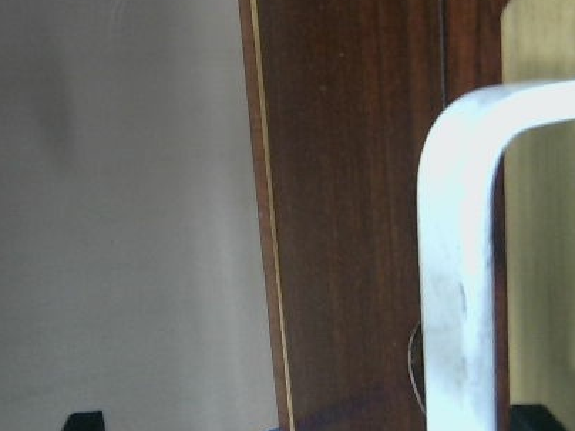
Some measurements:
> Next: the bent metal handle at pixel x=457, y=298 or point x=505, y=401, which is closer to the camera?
the bent metal handle at pixel x=457, y=298
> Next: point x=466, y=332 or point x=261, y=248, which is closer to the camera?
point x=466, y=332
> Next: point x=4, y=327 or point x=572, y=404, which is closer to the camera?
point x=572, y=404
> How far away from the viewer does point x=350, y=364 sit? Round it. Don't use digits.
twenty-four centimetres
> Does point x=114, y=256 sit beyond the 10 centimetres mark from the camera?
yes
